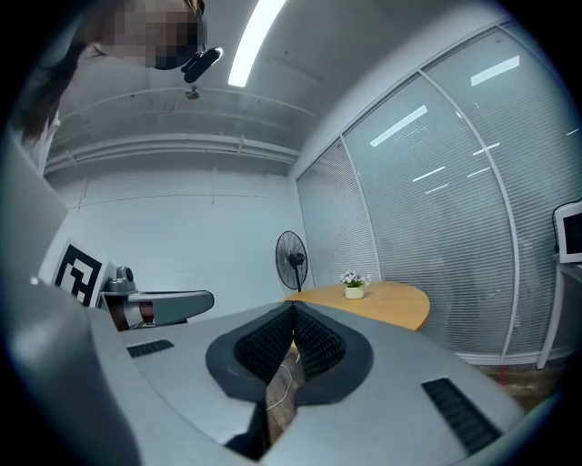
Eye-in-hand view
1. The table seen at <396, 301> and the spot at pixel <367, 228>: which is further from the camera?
The spot at pixel <367, 228> lies farther out.
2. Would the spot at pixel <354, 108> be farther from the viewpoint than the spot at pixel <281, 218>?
no
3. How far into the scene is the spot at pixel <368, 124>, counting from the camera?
It's about 3.6 feet away.
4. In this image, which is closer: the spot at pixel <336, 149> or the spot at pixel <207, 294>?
The spot at pixel <207, 294>, by the look of it.
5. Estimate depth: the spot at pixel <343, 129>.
I'd say 4.4 feet.
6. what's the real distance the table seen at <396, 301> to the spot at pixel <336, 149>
Estimated: 5.4 feet.
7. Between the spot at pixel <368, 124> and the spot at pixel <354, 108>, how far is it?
They're about 1.1 feet apart.
